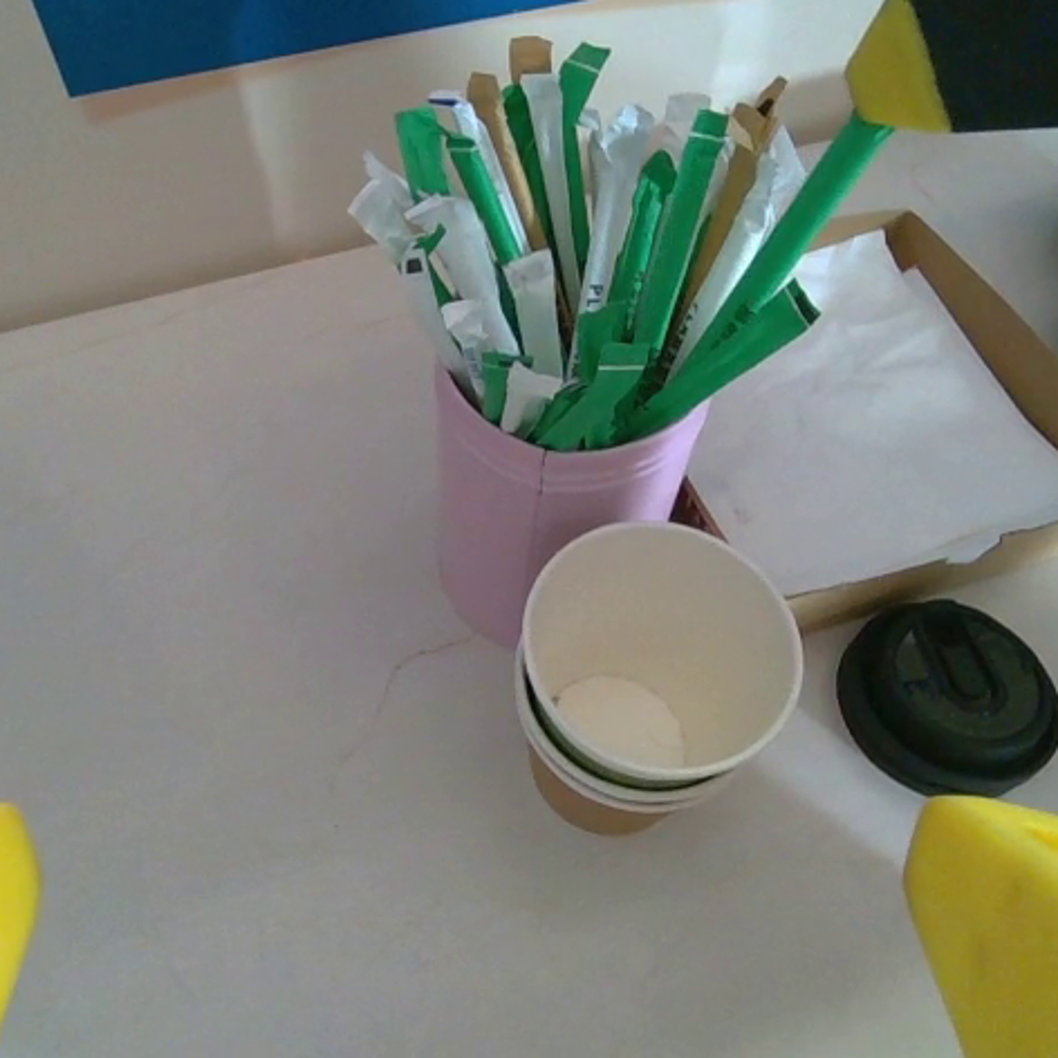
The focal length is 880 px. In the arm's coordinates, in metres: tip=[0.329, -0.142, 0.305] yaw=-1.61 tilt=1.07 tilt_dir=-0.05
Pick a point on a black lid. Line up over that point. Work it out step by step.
Black lid: pixel (951, 709)
Going straight down, the gripper lands: below the image
Gap right in the image ≈ 0.208 m
Gap up in the image ≈ 0.123 m
Image right, in the arm's axes = (cos(yaw), sin(yaw)) = (cos(-1.61), sin(-1.61)) = (-0.039, -0.999)
Image up, in the arm's axes = (-sin(yaw), cos(yaw)) = (0.999, -0.039)
Move = gap right × image right + gap up × image up = 0.208 × (-0.039, -0.999) + 0.123 × (0.999, -0.039) = (0.115, -0.213) m
Target = tip + move = (0.329, -0.142) + (0.115, -0.213) = (0.444, -0.355) m
Distance to move = √(0.115² + (-0.213)²) = 0.242 m
Already lined up (within 0.02 m)? 0.242 ≥ 0.02, so no
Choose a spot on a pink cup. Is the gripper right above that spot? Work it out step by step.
Pink cup: pixel (516, 498)
Going straight down, the gripper lands: below the image
Gap right in the image ≈ 0.021 m
Gap up in the image ≈ 0.165 m
Image right, in the arm's axes = (cos(yaw), sin(yaw)) = (cos(-1.61), sin(-1.61)) = (-0.039, -0.999)
Image up, in the arm's axes = (-sin(yaw), cos(yaw)) = (0.999, -0.039)
Move = gap right × image right + gap up × image up = 0.021 × (-0.039, -0.999) + 0.165 × (0.999, -0.039) = (0.164, -0.027) m
Target = tip + move = (0.329, -0.142) + (0.164, -0.027) = (0.493, -0.169) m
Distance to move = √(0.164² + (-0.027)²) = 0.166 m
Lined up (within 0.02 m)? 0.166 ≥ 0.02, so no
